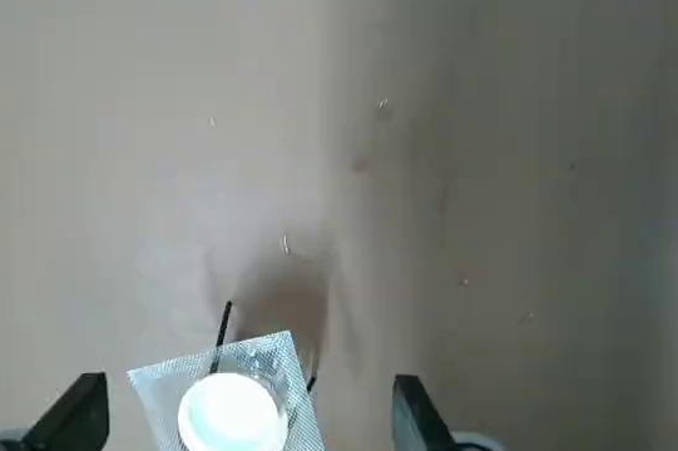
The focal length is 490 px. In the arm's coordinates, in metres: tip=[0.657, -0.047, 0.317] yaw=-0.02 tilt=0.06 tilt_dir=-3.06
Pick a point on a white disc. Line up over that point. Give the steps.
White disc: pixel (233, 427)
Spot straight below the gripper: (297, 233)
Gap right in the image ≈ -0.040 m
Gap up in the image ≈ -0.123 m
Image right, in the arm's axes = (cos(yaw), sin(yaw)) = (cos(-0.02), sin(-0.02)) = (1.000, -0.020)
Image up, in the arm's axes = (-sin(yaw), cos(yaw)) = (0.020, 1.000)
Move = gap right · image right + gap up · image up = -0.040 · (1.000, -0.020) + (-0.123) · (0.020, 1.000) = (-0.042, -0.122) m
Target = tip + move = (0.657, -0.047) + (-0.042, -0.122) = (0.615, -0.169) m
Distance to move = √((-0.042)² + (-0.122)²) = 0.129 m
Already lined up (within 0.02 m)? 0.129 ≥ 0.02, so no
